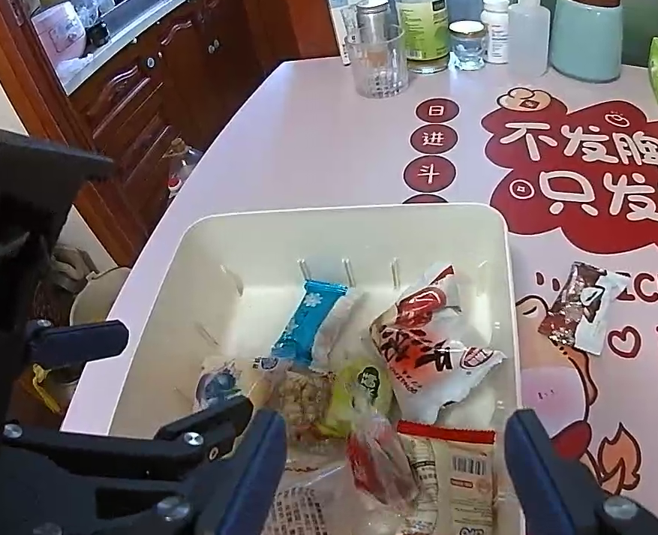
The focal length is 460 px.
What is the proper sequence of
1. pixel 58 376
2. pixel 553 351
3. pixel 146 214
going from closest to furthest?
pixel 553 351, pixel 58 376, pixel 146 214

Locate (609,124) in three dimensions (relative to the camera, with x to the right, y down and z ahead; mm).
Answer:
(340, -186, 473)

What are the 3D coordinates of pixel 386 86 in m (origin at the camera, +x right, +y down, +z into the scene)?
(0.072, -0.249, 0.593)

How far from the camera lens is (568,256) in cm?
35.9

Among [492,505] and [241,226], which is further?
[241,226]

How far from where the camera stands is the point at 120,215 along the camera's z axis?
1265 millimetres

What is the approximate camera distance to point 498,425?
0.857ft

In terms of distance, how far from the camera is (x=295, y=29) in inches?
28.04

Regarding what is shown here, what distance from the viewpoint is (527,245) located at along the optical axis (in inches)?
14.82

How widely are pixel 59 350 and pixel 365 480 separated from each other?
173 mm

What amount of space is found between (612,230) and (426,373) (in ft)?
0.810

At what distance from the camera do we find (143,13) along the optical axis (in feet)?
4.430

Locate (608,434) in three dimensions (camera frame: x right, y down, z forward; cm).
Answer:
(18.7, 11.3, 25.5)

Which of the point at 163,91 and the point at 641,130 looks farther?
the point at 163,91

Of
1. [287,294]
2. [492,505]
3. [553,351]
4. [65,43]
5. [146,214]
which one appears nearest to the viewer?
[492,505]

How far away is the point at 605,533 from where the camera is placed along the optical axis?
61mm

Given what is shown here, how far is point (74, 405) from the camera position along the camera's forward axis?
374mm

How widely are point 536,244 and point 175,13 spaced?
163.5 cm

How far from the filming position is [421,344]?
0.270 m

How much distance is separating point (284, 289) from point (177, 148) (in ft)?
4.199

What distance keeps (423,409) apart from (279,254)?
0.171 meters

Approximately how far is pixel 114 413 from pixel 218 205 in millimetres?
302
